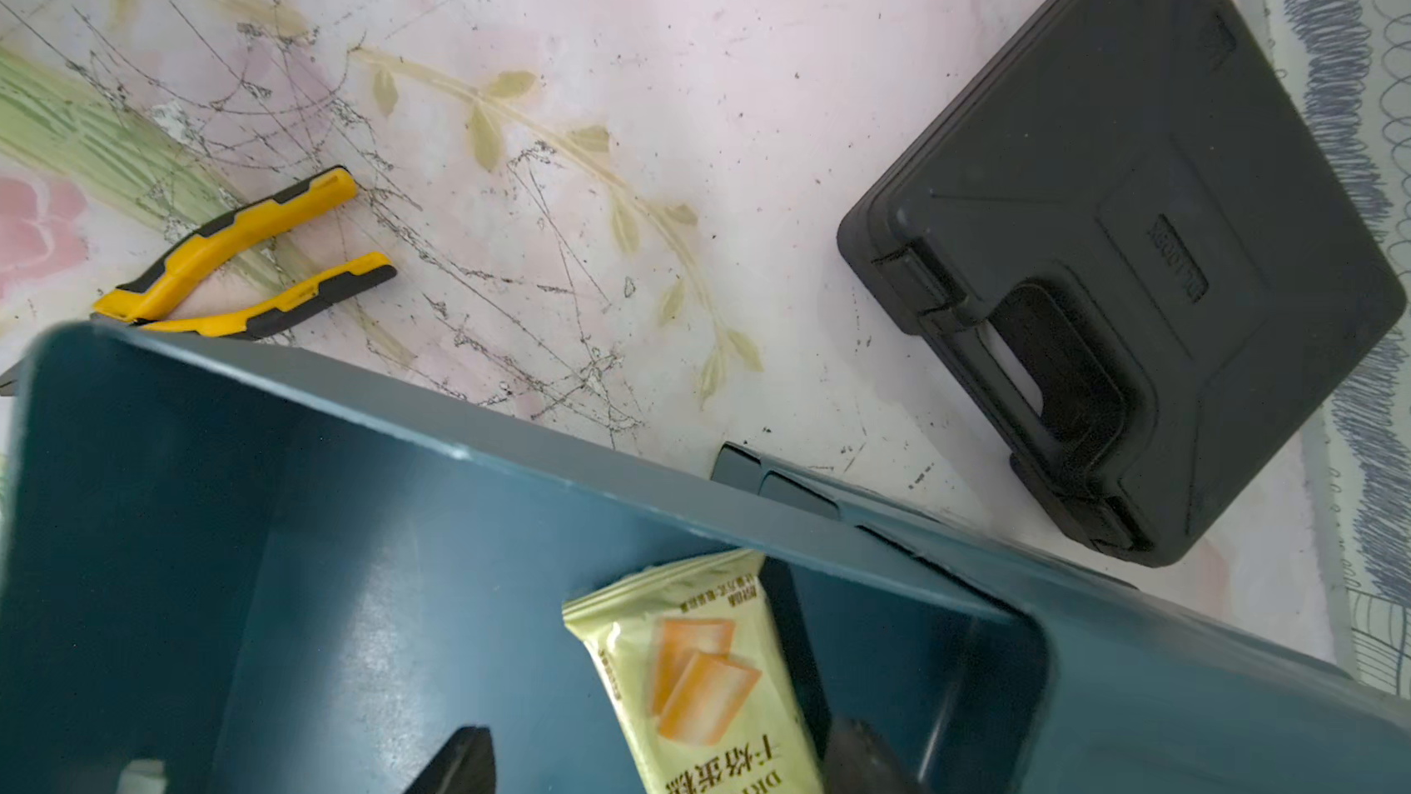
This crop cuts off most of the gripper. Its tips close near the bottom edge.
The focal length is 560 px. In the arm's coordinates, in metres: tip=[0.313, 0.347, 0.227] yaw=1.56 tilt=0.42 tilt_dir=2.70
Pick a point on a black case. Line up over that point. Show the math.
Black case: pixel (1115, 207)
Spot straight below the gripper: (627, 643)
Offset right in the picture ~ 0.233 m
Offset up in the picture ~ 0.135 m
Picture right, in the arm's axes = (cos(yaw), sin(yaw)) = (cos(1.56), sin(1.56)) = (0.011, 1.000)
Picture up, in the arm's axes = (-sin(yaw), cos(yaw)) = (-1.000, 0.011)
Move = offset right * picture right + offset up * picture up = 0.233 * (0.011, 1.000) + 0.135 * (-1.000, 0.011) = (-0.132, 0.234) m
Goal = tip + move = (0.313, 0.347) + (-0.132, 0.234) = (0.181, 0.581) m
Length of the move = sqrt((-0.132)**2 + 0.234**2) = 0.269 m
Lined up before the move (within 0.02 m)? 0.269 >= 0.02, so no
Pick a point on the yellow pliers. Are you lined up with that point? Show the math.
Yellow pliers: pixel (139, 302)
Spot straight below the gripper: (627, 643)
Offset right in the picture ~ -0.201 m
Offset up in the picture ~ 0.093 m
Picture right, in the arm's axes = (cos(yaw), sin(yaw)) = (cos(1.56), sin(1.56)) = (0.011, 1.000)
Picture up, in the arm's axes = (-sin(yaw), cos(yaw)) = (-1.000, 0.011)
Move = offset right * picture right + offset up * picture up = -0.201 * (0.011, 1.000) + 0.093 * (-1.000, 0.011) = (-0.095, -0.200) m
Goal = tip + move = (0.313, 0.347) + (-0.095, -0.200) = (0.218, 0.147) m
Length of the move = sqrt((-0.095)**2 + (-0.200)**2) = 0.221 m
Lined up (within 0.02 m)? 0.221 >= 0.02, so no
